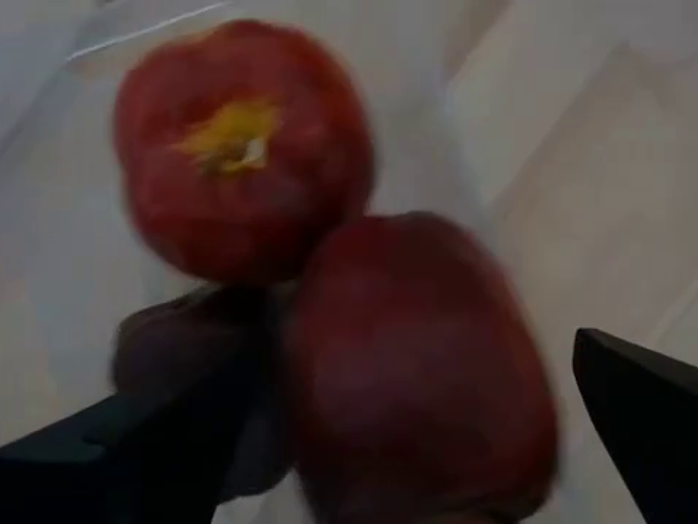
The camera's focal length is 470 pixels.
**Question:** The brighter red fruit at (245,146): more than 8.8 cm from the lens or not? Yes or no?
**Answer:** Yes

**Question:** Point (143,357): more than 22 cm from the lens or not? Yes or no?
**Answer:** No

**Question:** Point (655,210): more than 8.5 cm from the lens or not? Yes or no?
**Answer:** Yes

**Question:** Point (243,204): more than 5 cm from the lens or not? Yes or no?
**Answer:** Yes

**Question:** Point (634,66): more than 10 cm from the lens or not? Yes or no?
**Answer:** Yes

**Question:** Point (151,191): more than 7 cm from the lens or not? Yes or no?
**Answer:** Yes

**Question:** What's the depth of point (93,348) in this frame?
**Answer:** Around 22.1 cm

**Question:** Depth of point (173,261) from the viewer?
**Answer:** Around 14.1 cm

